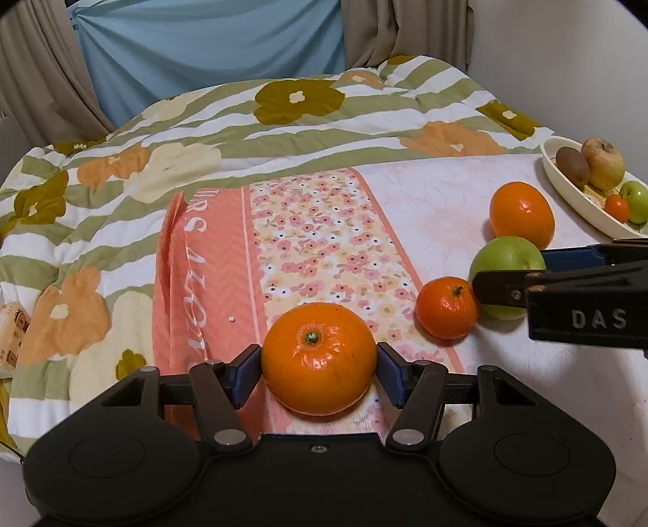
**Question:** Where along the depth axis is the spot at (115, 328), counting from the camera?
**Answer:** 17.0 inches.

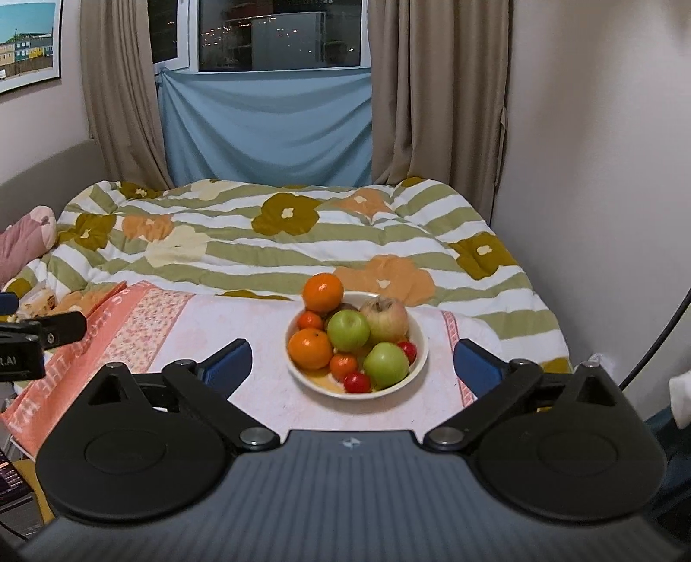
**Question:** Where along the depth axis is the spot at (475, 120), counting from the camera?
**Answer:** 52.0 inches.

